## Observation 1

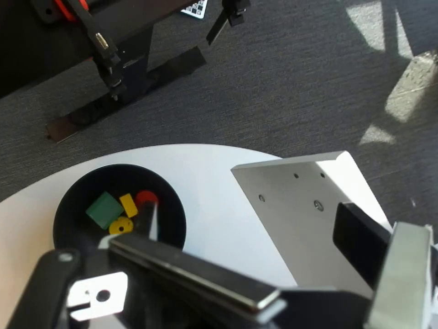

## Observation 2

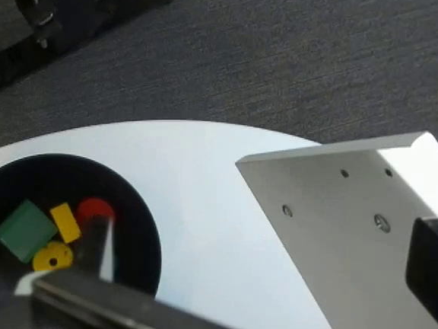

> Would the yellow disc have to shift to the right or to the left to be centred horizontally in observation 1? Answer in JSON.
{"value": "right"}
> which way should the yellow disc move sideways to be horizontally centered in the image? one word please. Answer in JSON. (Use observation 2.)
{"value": "right"}
